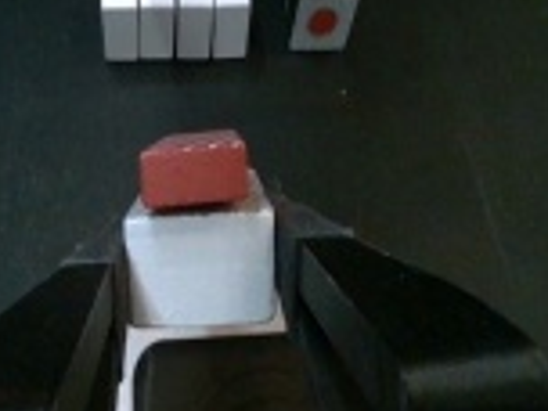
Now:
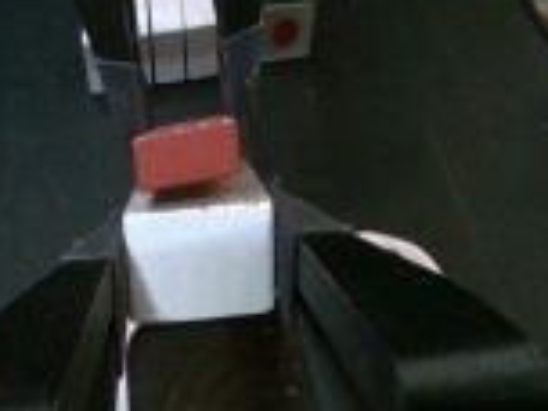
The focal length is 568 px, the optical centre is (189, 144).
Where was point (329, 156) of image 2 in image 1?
[359, 166]
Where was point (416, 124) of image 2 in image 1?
[454, 142]
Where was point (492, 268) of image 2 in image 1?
[524, 316]
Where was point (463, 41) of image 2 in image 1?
[509, 55]
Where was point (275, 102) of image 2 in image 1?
[304, 97]
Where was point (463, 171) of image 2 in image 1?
[500, 202]
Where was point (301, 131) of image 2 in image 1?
[330, 133]
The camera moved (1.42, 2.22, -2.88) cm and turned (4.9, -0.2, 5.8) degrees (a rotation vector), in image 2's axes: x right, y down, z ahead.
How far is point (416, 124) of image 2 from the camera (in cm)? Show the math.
Match in image 1: (454, 142)
Lens distortion: small
With the camera's turn undone = (454, 142) rotated by (-4.9, 0.2, -5.8) degrees = (458, 164)
Disparity in x = 458 − 416 = 42 px
Pixels from centre = 458 − 189 = 269 px
Depth = (focal length × move right − pixels from centre × move ahead) ÷ disparity = (568 × 1.42 − 269 × (-2.88)) ÷ 42 = (806.56 − (-774.72)) ÷ 42 = 1581.28 ÷ 42 = 37.6 cm
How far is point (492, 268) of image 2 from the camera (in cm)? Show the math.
Match in image 1: (524, 316)
Lens distortion: small, but non-square pixels can throw off triangulation
Depth ≈ 32.0 cm
